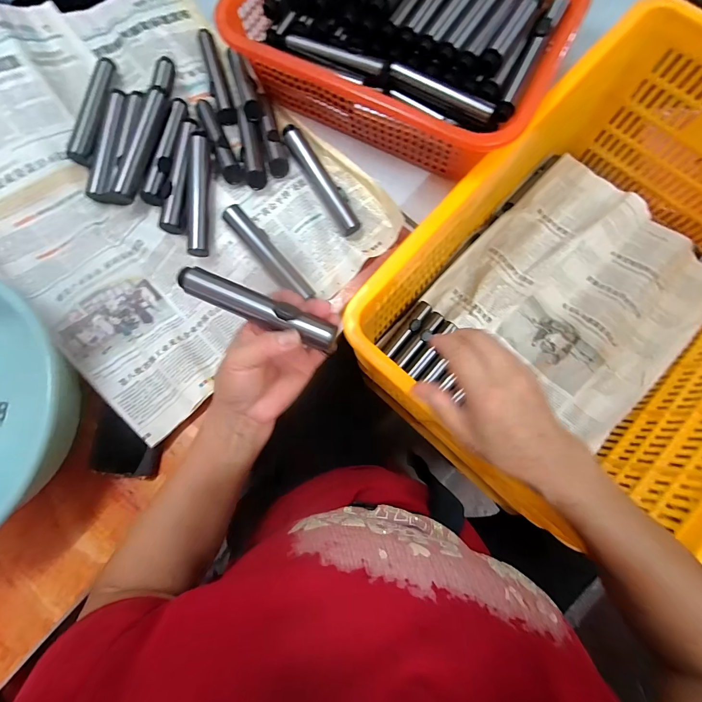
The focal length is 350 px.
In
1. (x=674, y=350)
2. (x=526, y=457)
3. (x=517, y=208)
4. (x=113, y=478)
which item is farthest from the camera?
(x=517, y=208)

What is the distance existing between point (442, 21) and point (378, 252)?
0.964ft

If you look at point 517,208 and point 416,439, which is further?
point 517,208

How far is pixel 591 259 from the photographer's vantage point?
2.107 ft

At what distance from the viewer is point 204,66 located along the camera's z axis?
1.724 ft

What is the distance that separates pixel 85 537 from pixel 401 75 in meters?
0.68

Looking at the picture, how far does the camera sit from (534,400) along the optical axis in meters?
0.26

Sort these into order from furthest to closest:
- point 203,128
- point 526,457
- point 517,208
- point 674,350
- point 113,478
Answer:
point 517,208, point 674,350, point 203,128, point 113,478, point 526,457

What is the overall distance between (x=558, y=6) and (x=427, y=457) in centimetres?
57.0

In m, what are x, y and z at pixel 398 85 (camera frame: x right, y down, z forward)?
(0.062, -0.345, 0.462)

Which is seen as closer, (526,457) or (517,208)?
(526,457)

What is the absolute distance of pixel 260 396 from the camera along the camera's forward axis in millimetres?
306

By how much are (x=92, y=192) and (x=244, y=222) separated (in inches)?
8.13

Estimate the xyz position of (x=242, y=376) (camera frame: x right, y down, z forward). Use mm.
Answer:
(-89, 21, 290)

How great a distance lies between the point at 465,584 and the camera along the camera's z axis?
219 millimetres

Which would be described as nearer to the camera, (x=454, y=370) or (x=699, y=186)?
(x=454, y=370)

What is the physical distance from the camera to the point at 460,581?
0.22m

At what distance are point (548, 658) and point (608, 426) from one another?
0.47 meters

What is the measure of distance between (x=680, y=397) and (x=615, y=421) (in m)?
0.09

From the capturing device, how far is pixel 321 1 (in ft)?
1.52

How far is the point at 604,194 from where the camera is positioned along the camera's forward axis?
2.123 ft

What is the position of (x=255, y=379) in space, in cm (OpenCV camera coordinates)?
(-8.0, 2.4, 29.7)

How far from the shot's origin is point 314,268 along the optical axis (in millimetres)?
445
